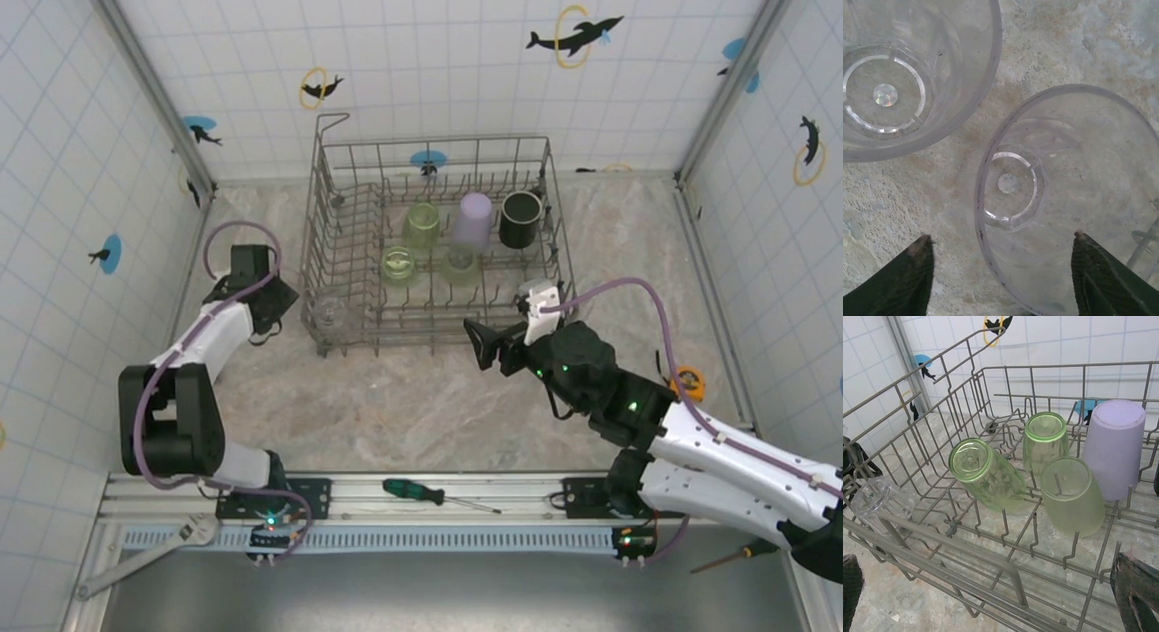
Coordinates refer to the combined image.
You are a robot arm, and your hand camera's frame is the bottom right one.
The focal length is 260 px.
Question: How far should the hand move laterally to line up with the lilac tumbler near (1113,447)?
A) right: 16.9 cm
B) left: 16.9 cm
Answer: A)

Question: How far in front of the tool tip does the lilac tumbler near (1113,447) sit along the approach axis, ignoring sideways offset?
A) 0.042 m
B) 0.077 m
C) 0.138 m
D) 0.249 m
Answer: D)

